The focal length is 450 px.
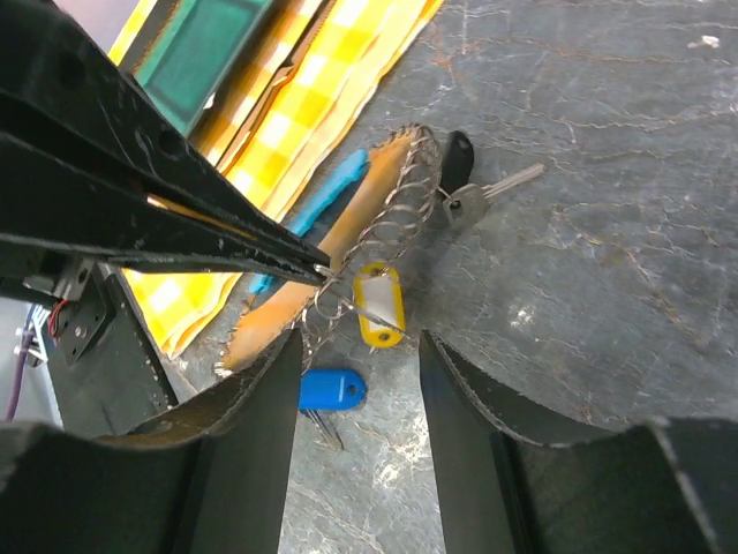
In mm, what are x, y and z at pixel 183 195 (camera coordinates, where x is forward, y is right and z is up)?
(135, -55, 25)

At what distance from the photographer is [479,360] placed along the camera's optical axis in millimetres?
216

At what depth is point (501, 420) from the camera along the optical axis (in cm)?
7.8

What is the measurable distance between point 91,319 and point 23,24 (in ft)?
1.24

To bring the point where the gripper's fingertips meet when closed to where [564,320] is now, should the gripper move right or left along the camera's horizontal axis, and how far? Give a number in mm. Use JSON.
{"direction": "right", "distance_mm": 90}

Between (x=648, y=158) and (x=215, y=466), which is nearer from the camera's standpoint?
(x=215, y=466)

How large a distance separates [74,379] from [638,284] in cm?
44.7

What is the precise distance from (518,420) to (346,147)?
10.01 inches

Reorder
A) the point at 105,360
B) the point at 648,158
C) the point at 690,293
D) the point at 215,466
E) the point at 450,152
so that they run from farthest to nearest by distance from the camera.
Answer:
the point at 105,360, the point at 450,152, the point at 648,158, the point at 690,293, the point at 215,466

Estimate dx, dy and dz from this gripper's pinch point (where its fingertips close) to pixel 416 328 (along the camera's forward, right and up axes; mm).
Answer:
(89, 28, -6)

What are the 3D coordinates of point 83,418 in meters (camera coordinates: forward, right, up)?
(0.382, -0.242, -0.120)

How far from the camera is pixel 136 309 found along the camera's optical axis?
396 millimetres

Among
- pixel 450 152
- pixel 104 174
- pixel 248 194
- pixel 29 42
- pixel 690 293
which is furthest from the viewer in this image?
pixel 248 194

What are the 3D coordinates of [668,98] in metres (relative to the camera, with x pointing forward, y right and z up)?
(0.201, 0.136, 0.081)

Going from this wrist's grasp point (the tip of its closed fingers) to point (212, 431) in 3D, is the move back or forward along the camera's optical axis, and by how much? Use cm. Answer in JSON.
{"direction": "back", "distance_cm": 7.6}

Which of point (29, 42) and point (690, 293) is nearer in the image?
point (29, 42)

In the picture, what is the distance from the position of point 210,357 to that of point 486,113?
242 mm

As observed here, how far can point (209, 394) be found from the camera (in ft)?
0.31

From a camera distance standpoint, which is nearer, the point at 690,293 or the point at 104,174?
the point at 104,174

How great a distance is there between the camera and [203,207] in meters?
0.14

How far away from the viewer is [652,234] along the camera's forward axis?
0.623 ft

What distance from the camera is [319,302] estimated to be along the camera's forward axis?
0.19m

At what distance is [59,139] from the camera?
0.350 ft

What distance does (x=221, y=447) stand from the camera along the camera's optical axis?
6.7 centimetres

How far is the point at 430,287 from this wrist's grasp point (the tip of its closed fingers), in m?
0.10

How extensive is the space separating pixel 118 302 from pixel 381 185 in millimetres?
319

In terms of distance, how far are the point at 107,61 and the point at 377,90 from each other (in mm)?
220
